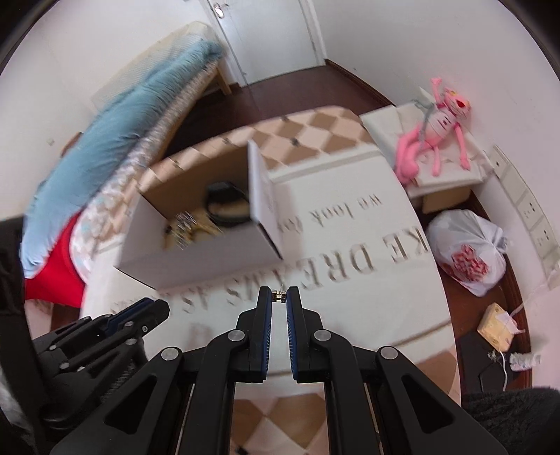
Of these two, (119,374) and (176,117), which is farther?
(176,117)

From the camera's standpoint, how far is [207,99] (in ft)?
6.227

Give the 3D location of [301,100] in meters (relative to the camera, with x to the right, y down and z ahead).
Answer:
(0.165, -0.994, 1.324)

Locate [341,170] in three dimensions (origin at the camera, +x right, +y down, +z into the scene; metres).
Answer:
(0.081, -0.086, 0.259)

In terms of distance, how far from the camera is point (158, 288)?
245 mm

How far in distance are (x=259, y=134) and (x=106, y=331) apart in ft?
1.211

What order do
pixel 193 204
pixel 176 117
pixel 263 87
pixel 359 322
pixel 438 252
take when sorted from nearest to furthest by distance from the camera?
pixel 359 322
pixel 193 204
pixel 438 252
pixel 176 117
pixel 263 87

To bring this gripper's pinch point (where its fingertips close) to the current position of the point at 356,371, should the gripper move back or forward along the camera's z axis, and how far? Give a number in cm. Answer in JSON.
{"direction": "back", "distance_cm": 7.5}

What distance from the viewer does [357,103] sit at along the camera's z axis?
3.740 feet

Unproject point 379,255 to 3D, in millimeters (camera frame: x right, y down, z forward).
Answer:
(97, 17, 191)

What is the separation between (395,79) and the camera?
2.468ft

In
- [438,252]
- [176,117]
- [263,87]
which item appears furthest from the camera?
[263,87]

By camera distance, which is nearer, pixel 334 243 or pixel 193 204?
pixel 334 243

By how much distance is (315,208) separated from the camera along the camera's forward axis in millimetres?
241

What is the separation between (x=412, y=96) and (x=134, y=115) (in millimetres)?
1147

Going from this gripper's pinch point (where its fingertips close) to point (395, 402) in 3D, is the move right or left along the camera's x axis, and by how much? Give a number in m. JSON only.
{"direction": "right", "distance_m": 0.031}

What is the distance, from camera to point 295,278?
8.07 inches

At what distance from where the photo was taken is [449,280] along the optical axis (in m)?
0.507

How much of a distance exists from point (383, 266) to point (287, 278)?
3.66 inches

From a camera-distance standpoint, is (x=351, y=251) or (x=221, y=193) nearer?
(x=351, y=251)

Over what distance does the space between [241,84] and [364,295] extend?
2.415 meters

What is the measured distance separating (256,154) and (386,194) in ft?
0.498

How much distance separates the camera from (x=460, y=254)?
1.338 feet

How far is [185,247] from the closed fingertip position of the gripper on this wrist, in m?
0.096

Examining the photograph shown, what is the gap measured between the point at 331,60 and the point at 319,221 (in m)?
2.235

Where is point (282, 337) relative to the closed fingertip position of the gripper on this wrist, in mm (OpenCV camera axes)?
(3, 52, 50)

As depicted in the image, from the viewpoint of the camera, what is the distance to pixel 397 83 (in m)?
0.761
